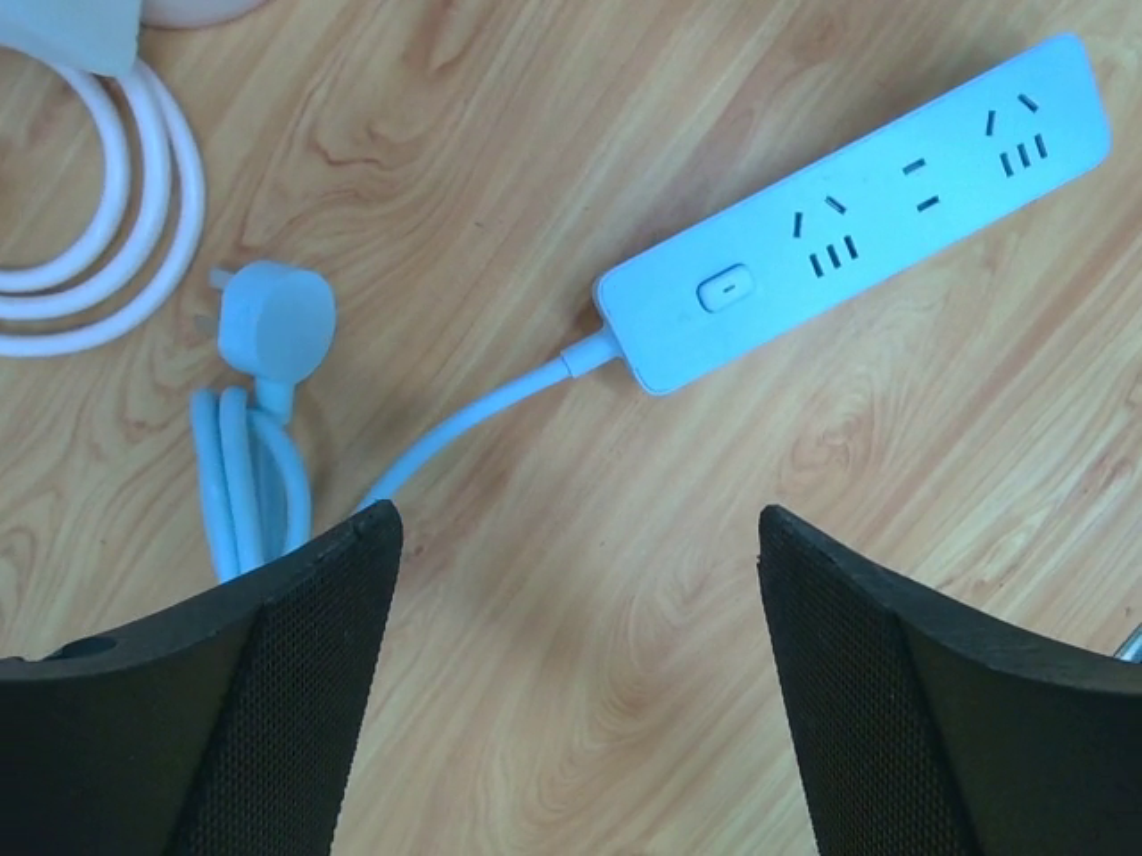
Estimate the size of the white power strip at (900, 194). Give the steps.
True span ~ 17.2 cm
Endpoints: (618, 343), (1096, 92)
Apparent span = sqrt((1096 - 618)**2 + (343 - 92)**2) = 540 px
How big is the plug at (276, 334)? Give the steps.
True span ~ 4.9 cm
Endpoints: (269, 261), (286, 419)
Apparent span = sqrt((286 - 269)**2 + (419 - 261)**2) = 159 px
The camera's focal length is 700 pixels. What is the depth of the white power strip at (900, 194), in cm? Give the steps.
Distance = focal length * true span / apparent span = 700 * 17.2 / 540 = 22.3 cm
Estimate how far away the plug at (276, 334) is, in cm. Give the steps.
Distance = focal length * true span / apparent span = 700 * 4.9 / 159 = 21.6 cm
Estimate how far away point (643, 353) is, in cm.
22.0
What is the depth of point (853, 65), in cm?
23.6
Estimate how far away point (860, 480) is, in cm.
26.7
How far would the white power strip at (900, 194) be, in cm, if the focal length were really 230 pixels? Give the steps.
Distance = focal length * true span / apparent span = 230 * 17.2 / 540 = 7.3 cm
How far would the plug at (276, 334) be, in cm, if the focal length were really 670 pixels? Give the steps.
Distance = focal length * true span / apparent span = 670 * 4.9 / 159 = 20.6 cm
